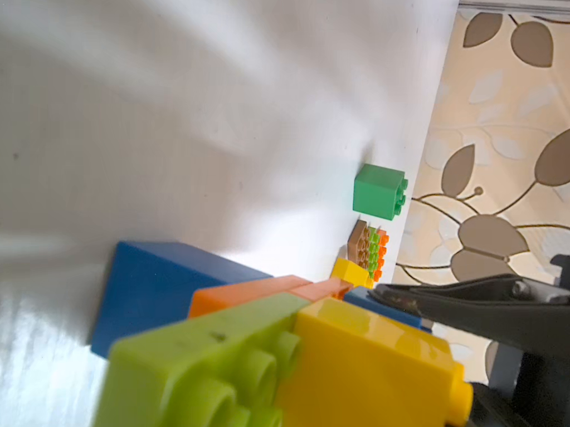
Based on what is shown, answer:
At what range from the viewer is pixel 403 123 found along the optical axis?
46.3 centimetres

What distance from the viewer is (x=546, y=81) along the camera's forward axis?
0.702 metres

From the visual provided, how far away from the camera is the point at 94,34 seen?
0.305ft

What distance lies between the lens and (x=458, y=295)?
0.543 feet

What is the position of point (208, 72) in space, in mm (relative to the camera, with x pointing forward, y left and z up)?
(131, 25, 45)

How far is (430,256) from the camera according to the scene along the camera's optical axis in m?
0.790

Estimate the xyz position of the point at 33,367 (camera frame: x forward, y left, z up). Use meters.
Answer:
(0.099, 0.063, -0.037)

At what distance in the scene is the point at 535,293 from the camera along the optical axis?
0.162m

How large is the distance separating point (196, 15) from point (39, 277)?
83 millimetres

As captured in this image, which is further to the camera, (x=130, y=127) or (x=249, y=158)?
(x=249, y=158)

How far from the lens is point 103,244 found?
11.0cm

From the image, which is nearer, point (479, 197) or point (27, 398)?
point (27, 398)

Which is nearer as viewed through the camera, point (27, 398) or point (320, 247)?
point (27, 398)

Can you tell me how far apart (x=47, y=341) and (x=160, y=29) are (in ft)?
0.277

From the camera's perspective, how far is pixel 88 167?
0.328 ft

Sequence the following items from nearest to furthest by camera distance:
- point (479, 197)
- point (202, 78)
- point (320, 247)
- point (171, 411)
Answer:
point (171, 411) < point (202, 78) < point (320, 247) < point (479, 197)

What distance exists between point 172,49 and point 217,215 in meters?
0.061

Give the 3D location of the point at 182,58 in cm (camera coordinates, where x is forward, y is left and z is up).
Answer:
(11.9, 3.1, 4.5)

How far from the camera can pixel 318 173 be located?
0.806ft

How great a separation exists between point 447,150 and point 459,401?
30.98 inches

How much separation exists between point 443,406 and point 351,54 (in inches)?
8.80

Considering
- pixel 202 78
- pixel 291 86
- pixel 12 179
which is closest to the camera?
pixel 12 179

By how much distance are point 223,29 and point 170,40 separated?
0.085 feet
